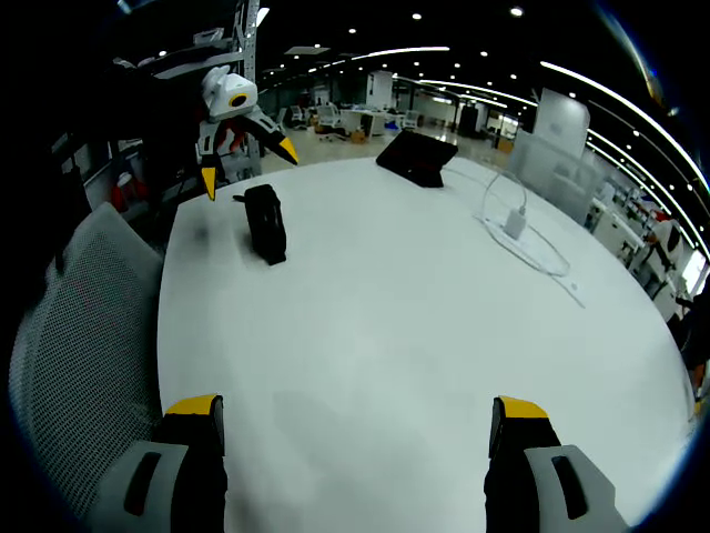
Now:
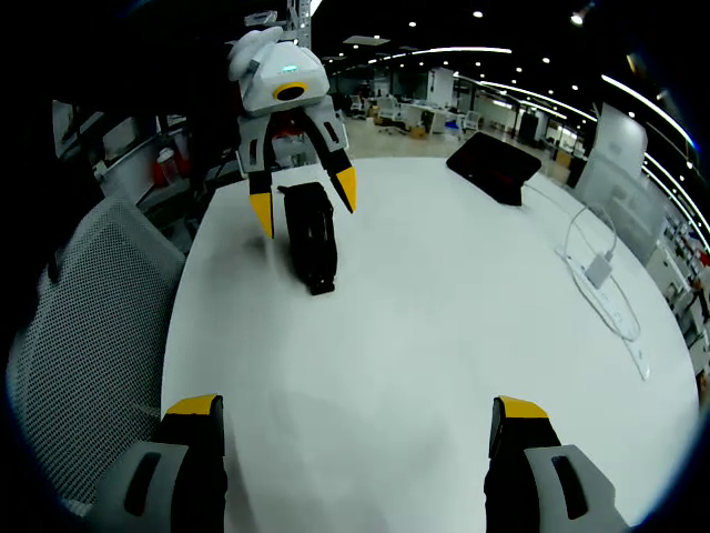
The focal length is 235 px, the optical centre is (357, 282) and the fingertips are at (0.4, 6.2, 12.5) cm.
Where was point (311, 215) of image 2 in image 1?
[265, 207]
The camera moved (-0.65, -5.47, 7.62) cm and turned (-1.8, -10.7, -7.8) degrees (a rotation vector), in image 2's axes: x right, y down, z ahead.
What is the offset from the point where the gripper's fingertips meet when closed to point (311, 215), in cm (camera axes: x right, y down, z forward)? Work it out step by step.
Match in image 1: (265, 207)
Lens distortion: too large to triangulate
Depth: about 22.5 cm
Right of the camera: about -4.6 cm
Down from the camera: about -6.6 cm
Offset = (right, down, depth) - fingertips = (-4.6, -6.6, 22.5) - (0.4, 6.2, 12.5) = (-5.0, -12.8, 10.0) cm
Would closing now pinch that exact spot? no
